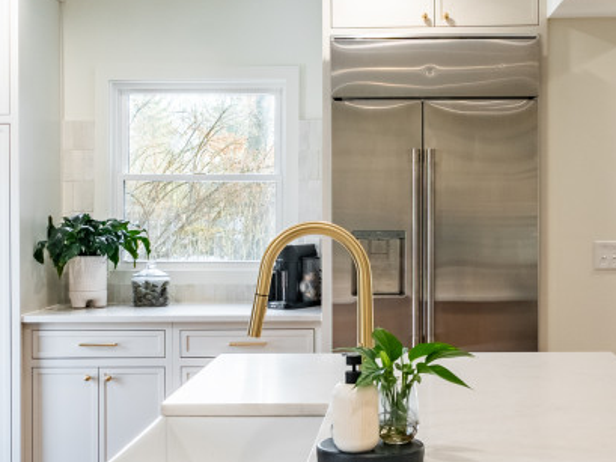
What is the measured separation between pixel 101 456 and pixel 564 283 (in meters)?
2.15

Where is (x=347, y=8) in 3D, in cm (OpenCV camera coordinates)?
(17, -96, 482)

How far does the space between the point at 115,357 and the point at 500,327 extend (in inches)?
66.1

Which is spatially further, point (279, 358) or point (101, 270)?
point (101, 270)

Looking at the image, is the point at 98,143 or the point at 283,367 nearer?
the point at 283,367

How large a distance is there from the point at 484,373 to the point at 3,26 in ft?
9.61

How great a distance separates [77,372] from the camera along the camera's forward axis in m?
4.91

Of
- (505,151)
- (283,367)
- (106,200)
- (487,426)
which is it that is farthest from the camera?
(106,200)

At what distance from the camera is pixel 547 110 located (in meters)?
4.74

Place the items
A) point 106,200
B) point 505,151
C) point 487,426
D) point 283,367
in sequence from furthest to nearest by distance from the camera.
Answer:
1. point 106,200
2. point 505,151
3. point 283,367
4. point 487,426

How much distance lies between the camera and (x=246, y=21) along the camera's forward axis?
5.45 meters

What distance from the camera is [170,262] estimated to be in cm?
553

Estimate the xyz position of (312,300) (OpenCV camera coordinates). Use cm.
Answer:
(2, 32, 513)

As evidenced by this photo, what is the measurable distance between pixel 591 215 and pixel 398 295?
0.90 metres

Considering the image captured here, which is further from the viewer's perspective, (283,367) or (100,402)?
(100,402)

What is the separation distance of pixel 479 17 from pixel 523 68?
1.00 ft

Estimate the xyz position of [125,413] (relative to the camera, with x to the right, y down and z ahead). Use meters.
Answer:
(-0.80, 0.80, 4.93)

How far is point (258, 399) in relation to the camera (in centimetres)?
252

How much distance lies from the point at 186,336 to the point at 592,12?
2.22m

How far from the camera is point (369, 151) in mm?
4731

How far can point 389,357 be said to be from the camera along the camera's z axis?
183 centimetres

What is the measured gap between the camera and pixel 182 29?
17.9ft

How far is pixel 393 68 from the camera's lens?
4.72m
